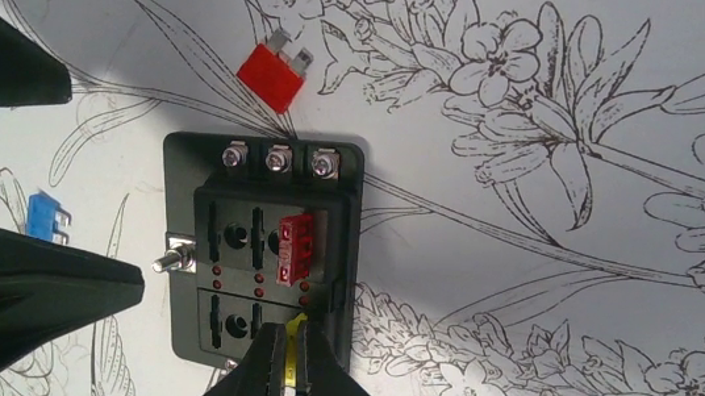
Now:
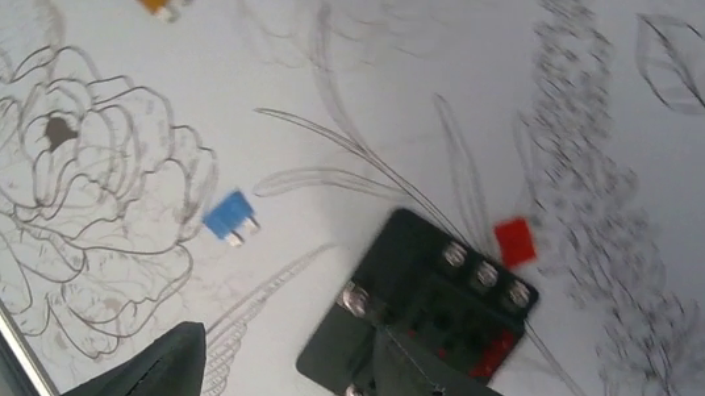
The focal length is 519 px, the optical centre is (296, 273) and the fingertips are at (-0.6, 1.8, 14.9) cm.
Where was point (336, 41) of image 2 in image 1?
out of view
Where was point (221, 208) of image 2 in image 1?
[36, 215]
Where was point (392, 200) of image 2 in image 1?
[146, 117]
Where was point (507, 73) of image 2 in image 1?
out of view
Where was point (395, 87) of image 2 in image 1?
[82, 2]
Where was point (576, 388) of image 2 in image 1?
[462, 217]
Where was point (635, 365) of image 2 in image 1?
[519, 140]
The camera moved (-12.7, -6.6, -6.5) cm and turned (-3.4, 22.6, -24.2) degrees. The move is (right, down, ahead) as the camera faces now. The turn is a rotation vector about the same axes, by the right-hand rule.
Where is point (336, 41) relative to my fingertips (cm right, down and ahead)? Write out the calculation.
Match in image 1: out of view, so can't triangulate
Depth ≈ 20.3 cm
Right of the camera = (x − centre x) × depth ÷ focal length = (336 − 296) × 20.3 ÷ 519 = 1.6 cm
Down from the camera = (y − centre y) × depth ÷ focal length = (41 − 273) × 20.3 ÷ 519 = -9.1 cm
From the fingertips = (right, down, depth) − fingertips = (1.6, -9.1, 20.3) − (-0.6, 1.8, 14.9) = (2.2, -10.9, 5.4) cm
Between the fingers? no
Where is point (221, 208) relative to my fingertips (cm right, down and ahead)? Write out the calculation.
Match in image 1: (36, 215)
Lens distortion: small
Without the rotation = (36, 215) rotated by (3.4, -22.6, 24.2) degrees = (-224, -34)
Disparity in x = -224 − 221 = -445 px
Pixels from centre = -224 − 296 = -520 px
Depth = (focal length × move right − pixels from centre × move ahead) ÷ disparity = (519 × (-12.7) − (-520) × (-6.5)) ÷ (-445) = (-6591.3 − 3380) ÷ (-445) = -9971.3 ÷ (-445) = 22.4 cm
Right of the camera = (x − centre x) × depth ÷ focal length = (221 − 296) × 22.4 ÷ 519 = -3.2 cm
Down from the camera = (y − centre y) × depth ÷ focal length = (208 − 273) × 22.4 ÷ 519 = -2.8 cm
From the fingertips = (right, down, depth) − fingertips = (-3.2, -2.8, 22.4) − (-0.6, 1.8, 14.9) = (-2.6, -4.6, 7.5) cm
Between the fingers? no
